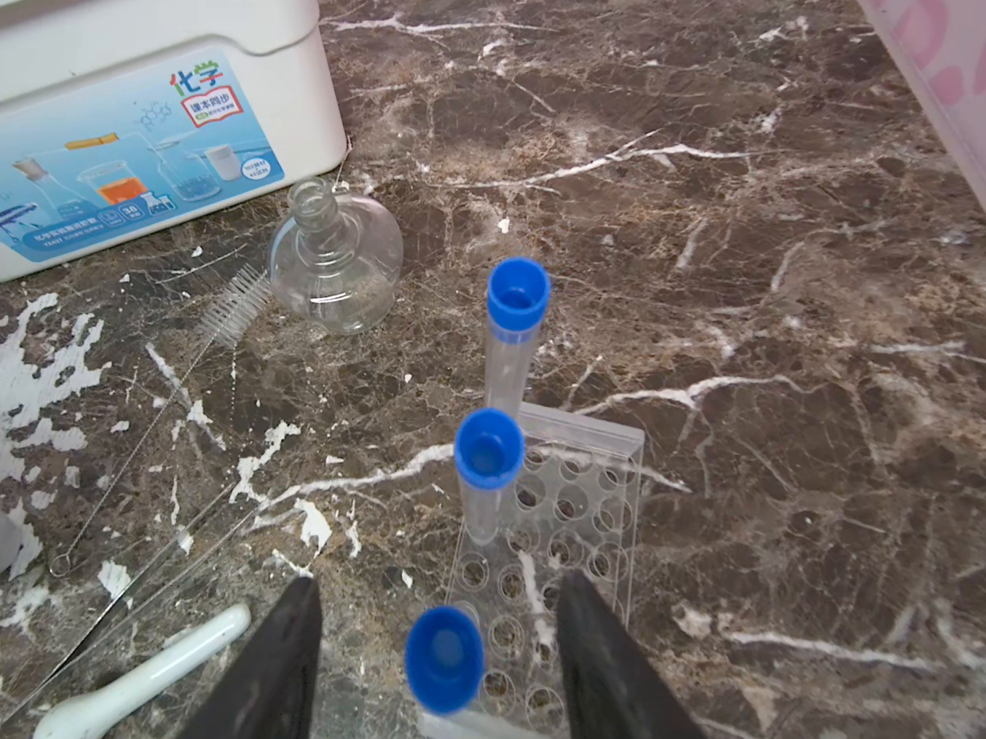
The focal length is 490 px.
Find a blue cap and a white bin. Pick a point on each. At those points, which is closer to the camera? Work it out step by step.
Blue cap: pixel (518, 284), depth ≈ 12.4 cm
White bin: pixel (4, 51), depth ≈ 22.4 cm
Compare the depths: 12.4 < 22.4
Closer: blue cap
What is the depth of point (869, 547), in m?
0.231
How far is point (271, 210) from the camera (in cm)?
35.8
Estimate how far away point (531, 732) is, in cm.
21.2
